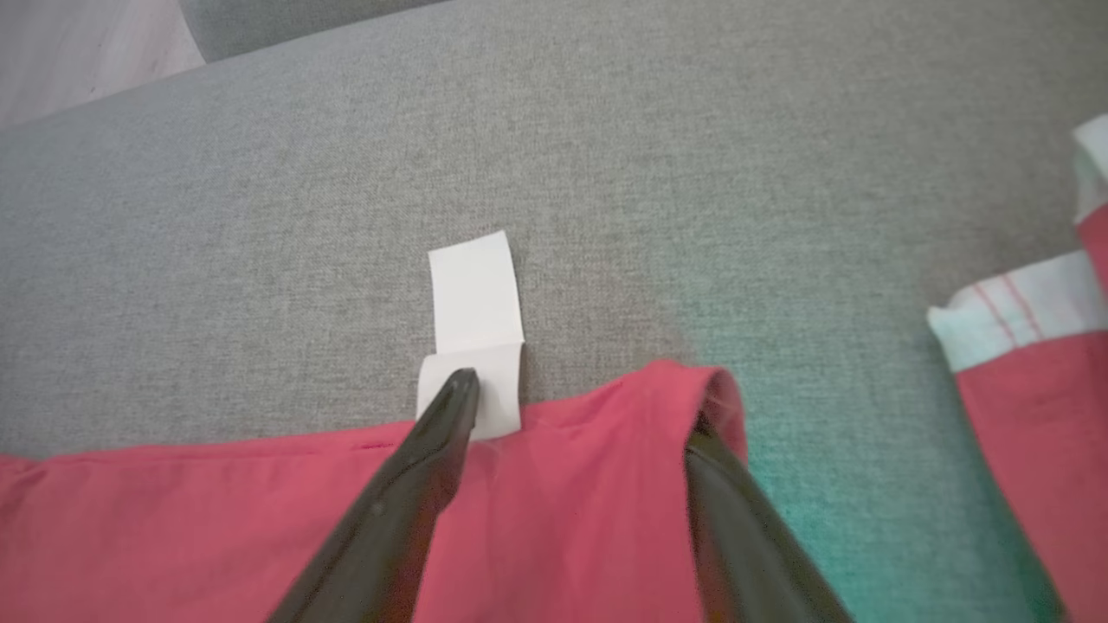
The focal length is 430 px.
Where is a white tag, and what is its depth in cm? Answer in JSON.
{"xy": [477, 304], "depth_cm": 12.1}
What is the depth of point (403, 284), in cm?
13.0
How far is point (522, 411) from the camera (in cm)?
10.9
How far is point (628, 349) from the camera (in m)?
0.11
